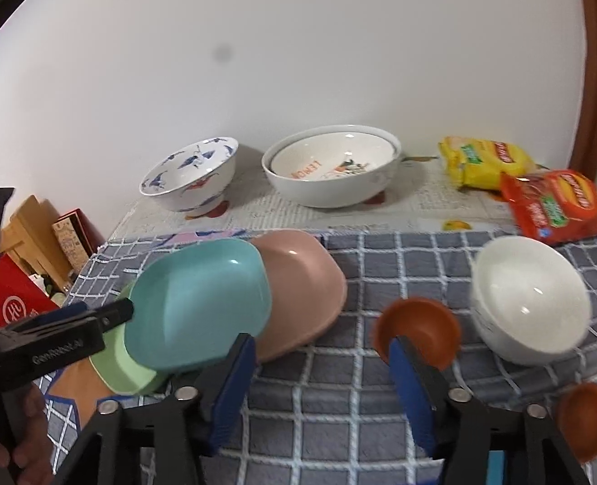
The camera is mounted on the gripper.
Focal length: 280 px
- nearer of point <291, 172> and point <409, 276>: Point <409, 276>
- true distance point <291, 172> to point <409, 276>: 24.9 cm
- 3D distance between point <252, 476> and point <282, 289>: 18.3 cm
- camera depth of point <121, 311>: 17.6 cm
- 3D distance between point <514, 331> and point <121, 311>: 33.6 cm
